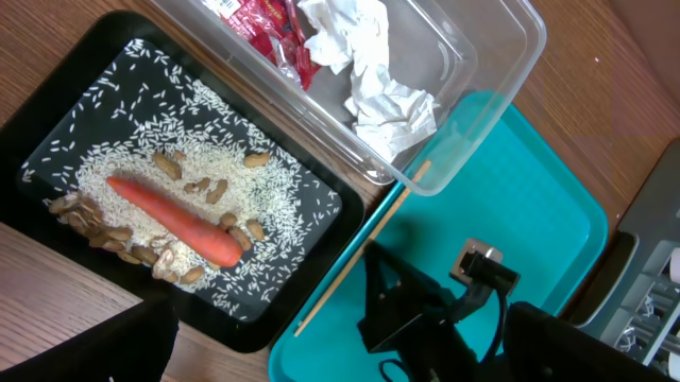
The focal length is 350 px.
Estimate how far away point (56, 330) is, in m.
0.31
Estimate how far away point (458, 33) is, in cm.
36.9
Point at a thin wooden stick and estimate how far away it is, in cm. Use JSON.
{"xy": [351, 264], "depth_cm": 37.5}
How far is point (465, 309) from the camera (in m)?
0.29
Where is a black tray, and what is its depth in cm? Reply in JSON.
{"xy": [121, 27], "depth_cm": 28.1}
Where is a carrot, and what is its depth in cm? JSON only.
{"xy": [208, 240], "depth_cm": 30.7}
